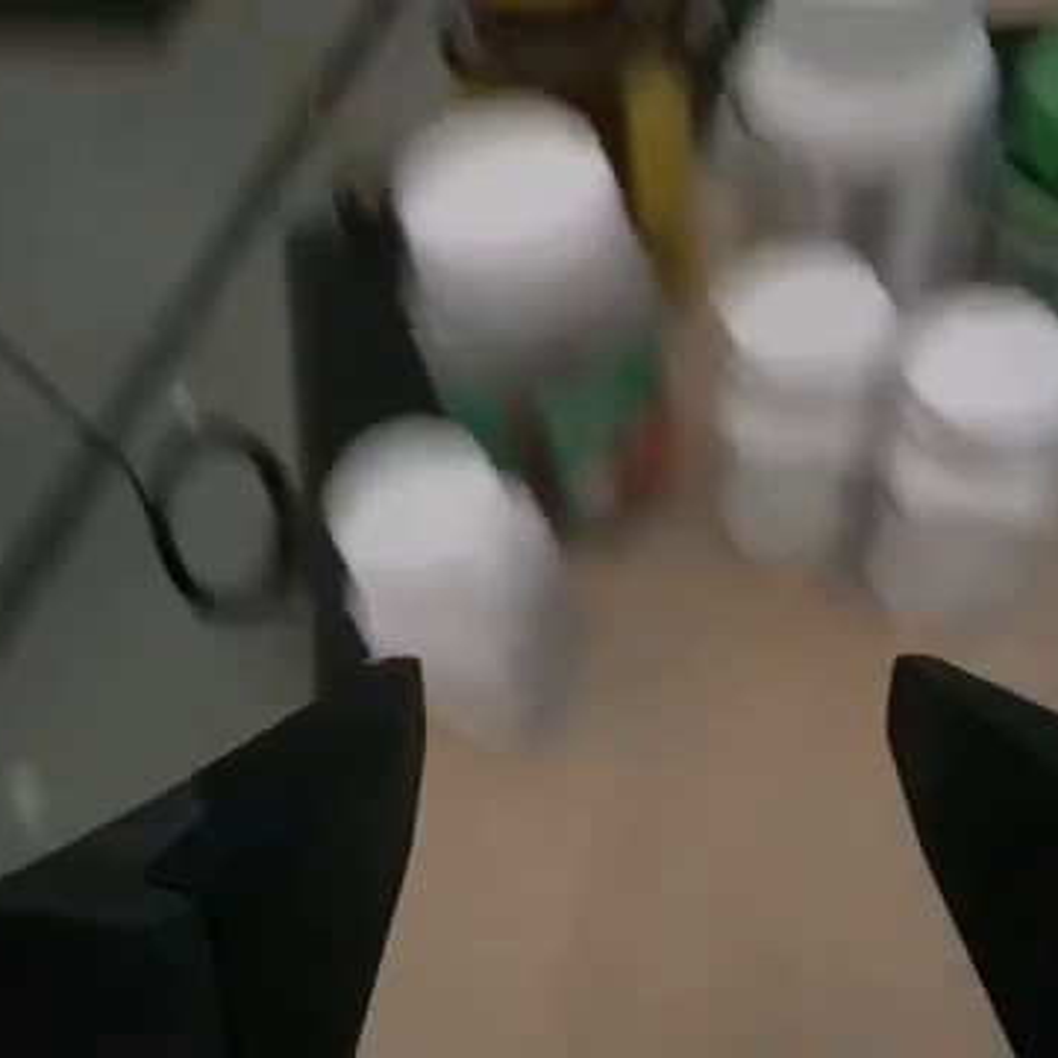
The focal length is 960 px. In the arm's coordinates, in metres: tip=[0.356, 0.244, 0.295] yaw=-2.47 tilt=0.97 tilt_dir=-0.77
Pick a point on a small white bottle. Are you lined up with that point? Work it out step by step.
Small white bottle: pixel (439, 527)
Where the gripper would land if lowered straight down: (726, 958)
Offset right in the image ~ -0.050 m
Offset up in the image ~ 0.072 m
Image right, in the arm's axes = (cos(yaw), sin(yaw)) = (cos(-2.47), sin(-2.47)) = (-0.783, -0.622)
Image up, in the arm's axes = (-sin(yaw), cos(yaw)) = (0.622, -0.783)
Move = offset right * image right + offset up * image up = -0.050 * (-0.783, -0.622) + 0.072 * (0.622, -0.783) = (0.084, -0.025) m
Goal = tip + move = (0.356, 0.244) + (0.084, -0.025) = (0.440, 0.219) m
Distance to move = sqrt(0.084**2 + (-0.025)**2) = 0.088 m
Lined up (within 0.02 m)? 0.088 >= 0.02, so no
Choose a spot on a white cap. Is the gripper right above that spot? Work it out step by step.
White cap: pixel (806, 307)
Where the gripper would land if lowered straight down: (726, 958)
Offset right in the image ~ 0.033 m
Offset up in the image ~ 0.124 m
Image right, in the arm's axes = (cos(yaw), sin(yaw)) = (cos(-2.47), sin(-2.47)) = (-0.783, -0.622)
Image up, in the arm's axes = (-sin(yaw), cos(yaw)) = (0.622, -0.783)
Move = offset right * image right + offset up * image up = 0.033 * (-0.783, -0.622) + 0.124 * (0.622, -0.783) = (0.051, -0.118) m
Goal = tip + move = (0.356, 0.244) + (0.051, -0.118) = (0.407, 0.126) m
Distance to move = sqrt(0.051**2 + (-0.118)**2) = 0.129 m
Lined up (within 0.02 m)? 0.129 >= 0.02, so no
